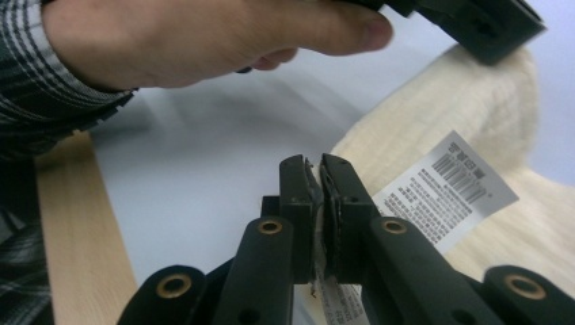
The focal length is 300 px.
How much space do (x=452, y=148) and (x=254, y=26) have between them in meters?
0.088

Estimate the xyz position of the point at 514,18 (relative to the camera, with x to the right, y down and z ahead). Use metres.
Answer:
(0.095, -0.060, 0.123)

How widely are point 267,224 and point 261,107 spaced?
0.540 ft

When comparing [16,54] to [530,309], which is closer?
[530,309]

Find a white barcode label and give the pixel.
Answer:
(448, 188)

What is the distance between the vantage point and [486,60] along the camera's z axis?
119mm

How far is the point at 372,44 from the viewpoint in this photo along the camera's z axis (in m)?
0.126

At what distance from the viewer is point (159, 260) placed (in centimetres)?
16.1

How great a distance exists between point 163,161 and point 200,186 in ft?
0.119

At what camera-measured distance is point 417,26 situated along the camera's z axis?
0.904 ft

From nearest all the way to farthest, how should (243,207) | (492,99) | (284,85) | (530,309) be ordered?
(530,309), (492,99), (243,207), (284,85)

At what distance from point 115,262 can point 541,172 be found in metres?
0.252

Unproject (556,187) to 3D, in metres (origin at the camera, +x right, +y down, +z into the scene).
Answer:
(0.151, 0.014, 0.164)

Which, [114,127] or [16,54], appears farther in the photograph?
[114,127]

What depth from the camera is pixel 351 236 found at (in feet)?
0.241

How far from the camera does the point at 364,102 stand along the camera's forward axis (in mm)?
222

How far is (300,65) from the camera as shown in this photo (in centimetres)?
25.3

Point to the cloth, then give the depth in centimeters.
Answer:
(473, 102), 11.1 centimeters

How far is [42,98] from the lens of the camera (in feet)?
0.477
